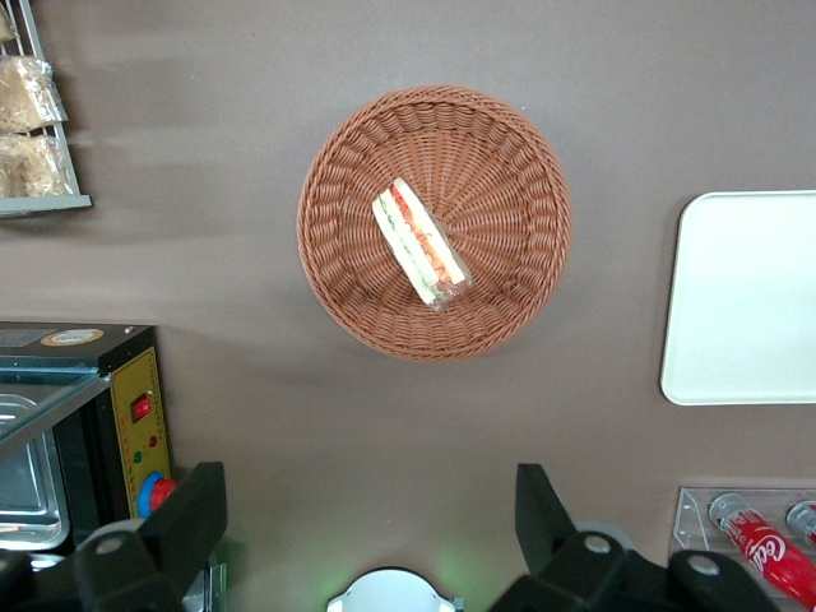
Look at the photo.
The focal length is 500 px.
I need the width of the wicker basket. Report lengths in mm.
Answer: Roughly 292 mm
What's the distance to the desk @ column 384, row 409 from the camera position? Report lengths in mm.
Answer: Roughly 650 mm
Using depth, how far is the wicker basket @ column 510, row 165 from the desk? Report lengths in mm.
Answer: Roughly 342 mm
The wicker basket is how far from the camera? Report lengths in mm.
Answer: Roughly 549 mm
